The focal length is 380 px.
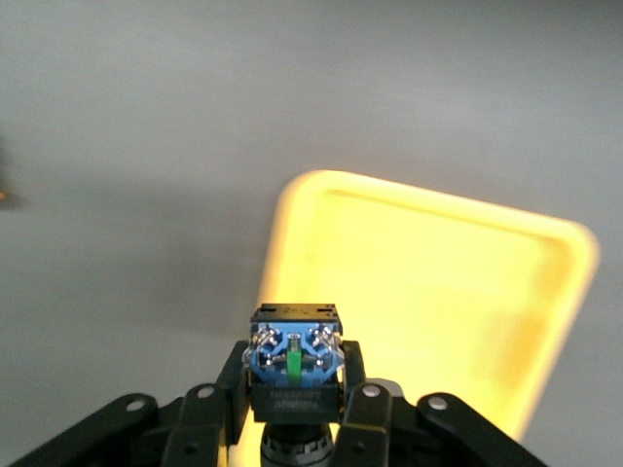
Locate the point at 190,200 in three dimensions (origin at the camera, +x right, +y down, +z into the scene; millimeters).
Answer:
(-110, -30, 335)

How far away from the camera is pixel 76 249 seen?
350 mm

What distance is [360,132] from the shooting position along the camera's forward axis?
0.32 metres

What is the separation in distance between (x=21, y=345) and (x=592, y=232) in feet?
1.84

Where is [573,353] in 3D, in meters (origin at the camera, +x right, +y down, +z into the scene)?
(0.257, 0.118, 0.370)

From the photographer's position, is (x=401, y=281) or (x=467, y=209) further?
(x=401, y=281)

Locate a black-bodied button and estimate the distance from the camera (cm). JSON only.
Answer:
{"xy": [295, 361], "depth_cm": 13.3}

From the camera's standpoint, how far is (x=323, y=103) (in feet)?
1.02

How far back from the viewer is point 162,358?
37.9 cm

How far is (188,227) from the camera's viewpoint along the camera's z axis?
34.2 cm

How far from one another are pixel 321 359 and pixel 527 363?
0.969ft

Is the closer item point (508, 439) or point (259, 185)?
point (508, 439)

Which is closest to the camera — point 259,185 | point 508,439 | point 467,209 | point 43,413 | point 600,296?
point 508,439

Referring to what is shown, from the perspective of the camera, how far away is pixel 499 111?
0.31 meters

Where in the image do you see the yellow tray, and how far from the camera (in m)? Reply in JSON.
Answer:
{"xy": [438, 282], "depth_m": 0.349}

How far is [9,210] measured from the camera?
1.121 feet

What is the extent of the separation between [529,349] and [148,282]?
1.185 ft

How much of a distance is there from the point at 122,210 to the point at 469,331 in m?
0.34

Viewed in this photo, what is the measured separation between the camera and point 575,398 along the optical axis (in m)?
0.38
